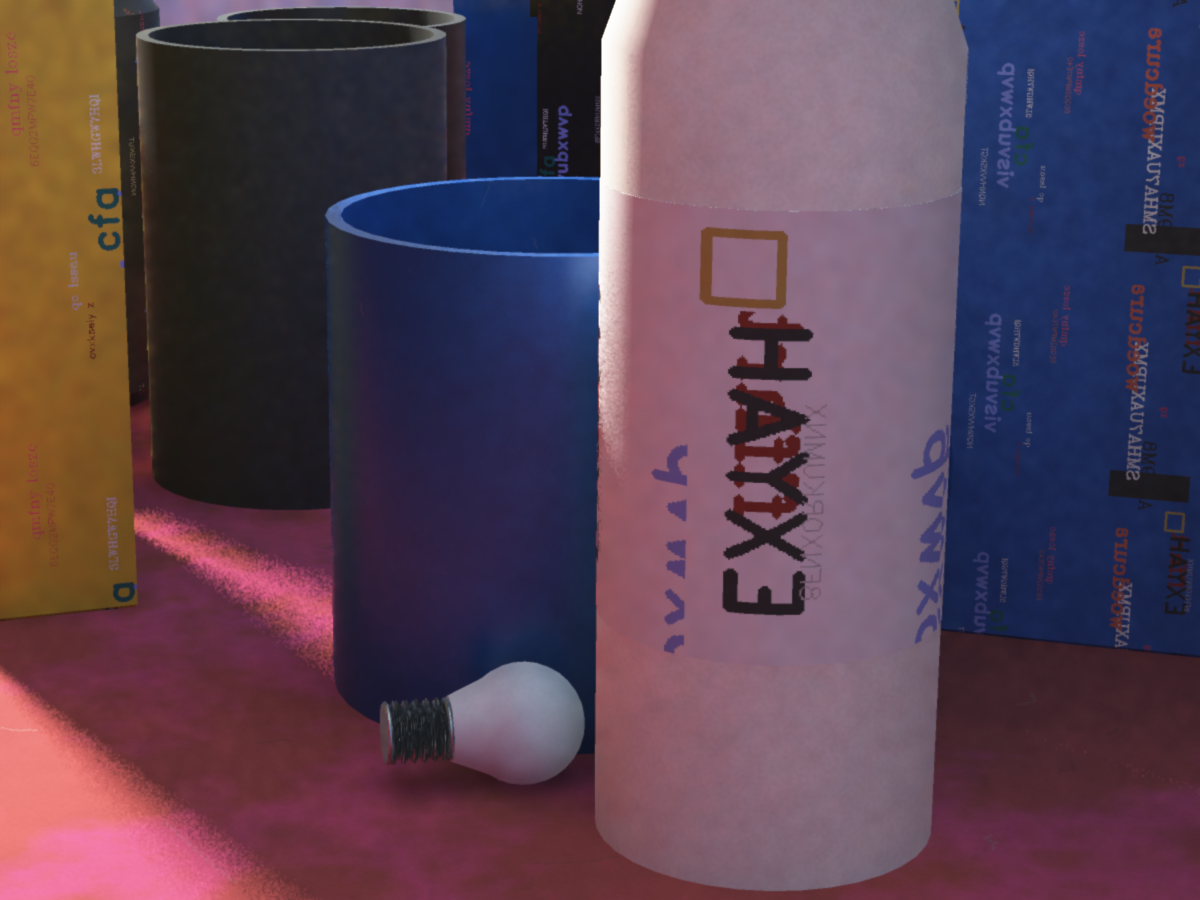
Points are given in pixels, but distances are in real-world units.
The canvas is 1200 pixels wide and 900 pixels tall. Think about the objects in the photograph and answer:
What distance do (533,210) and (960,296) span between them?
0.304ft

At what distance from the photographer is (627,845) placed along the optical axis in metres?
0.44

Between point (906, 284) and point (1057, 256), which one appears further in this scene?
point (1057, 256)

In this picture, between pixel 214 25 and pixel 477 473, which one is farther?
pixel 214 25

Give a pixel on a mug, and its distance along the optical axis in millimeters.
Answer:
(261, 231), 620 millimeters

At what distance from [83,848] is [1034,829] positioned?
0.548 feet

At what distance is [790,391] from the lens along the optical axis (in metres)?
0.40

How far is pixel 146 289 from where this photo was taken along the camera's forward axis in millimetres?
653

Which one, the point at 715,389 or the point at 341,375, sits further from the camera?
the point at 341,375

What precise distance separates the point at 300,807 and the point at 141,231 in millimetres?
304

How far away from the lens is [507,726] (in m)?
0.46

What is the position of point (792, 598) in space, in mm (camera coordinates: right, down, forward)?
(31, 24, 412)

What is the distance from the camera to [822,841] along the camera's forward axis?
0.42m

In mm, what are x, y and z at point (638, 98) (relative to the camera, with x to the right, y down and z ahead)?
(6, -56, 403)

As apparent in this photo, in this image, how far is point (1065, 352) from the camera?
53.0 centimetres

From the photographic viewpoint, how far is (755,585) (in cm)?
41.1

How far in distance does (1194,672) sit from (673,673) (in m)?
0.16

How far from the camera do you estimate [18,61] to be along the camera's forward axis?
1.722 feet
